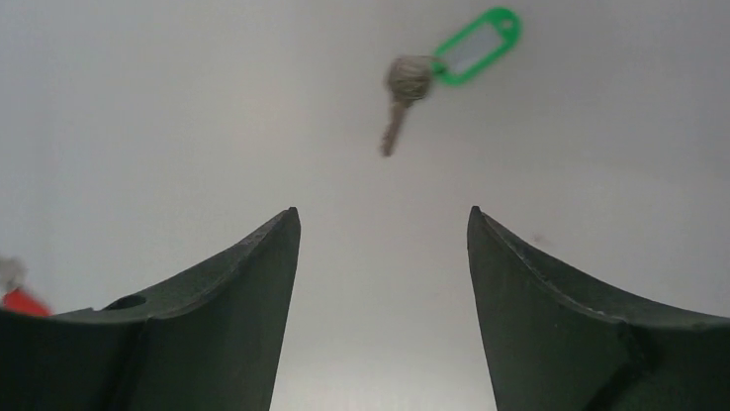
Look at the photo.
1. Check whether the width of the green tag is under 5.1 centimeters. True or false?
true
2. what is distance of the green tag to the camera
21.6 centimeters
3. How long is it, the green tag?
4.8 centimeters
